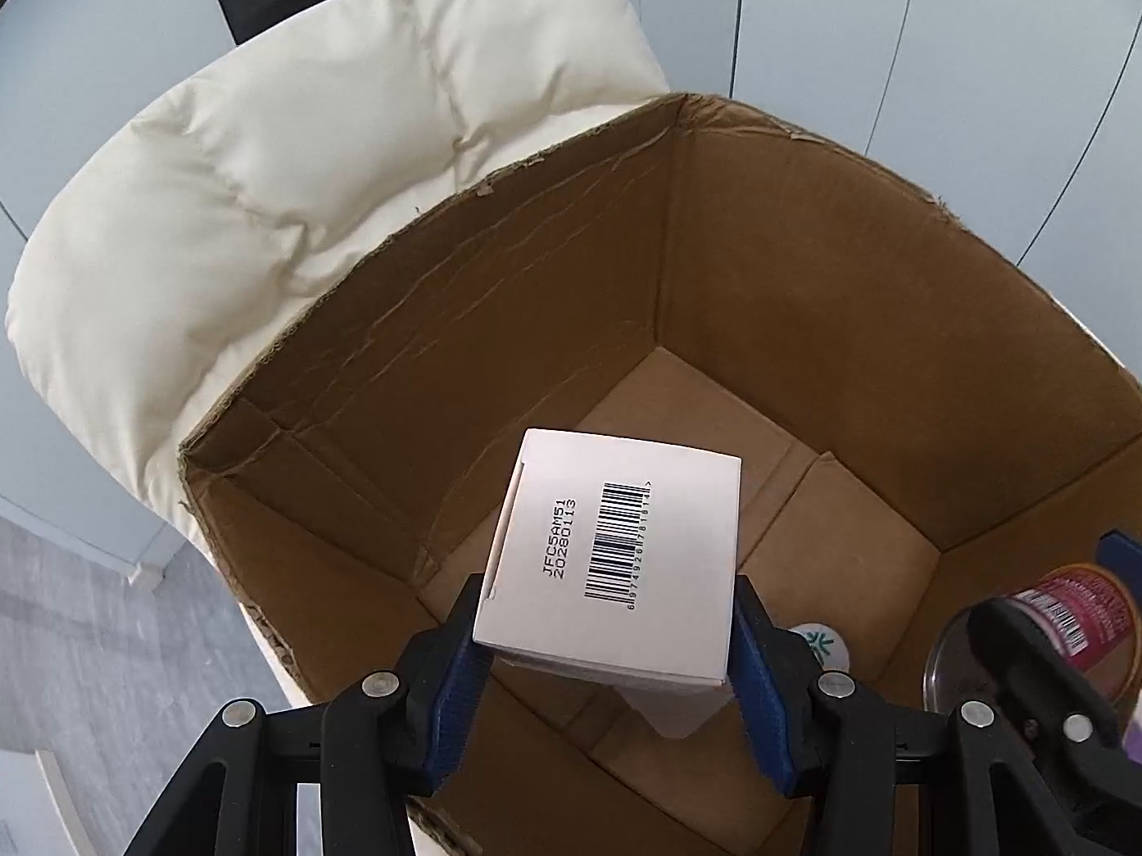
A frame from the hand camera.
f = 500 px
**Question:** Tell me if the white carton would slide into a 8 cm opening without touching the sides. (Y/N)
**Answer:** Y

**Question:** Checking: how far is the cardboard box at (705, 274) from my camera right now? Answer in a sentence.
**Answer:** It's about 29.9 cm away.

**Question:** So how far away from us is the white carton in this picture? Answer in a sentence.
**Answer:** That's 9.7 cm.

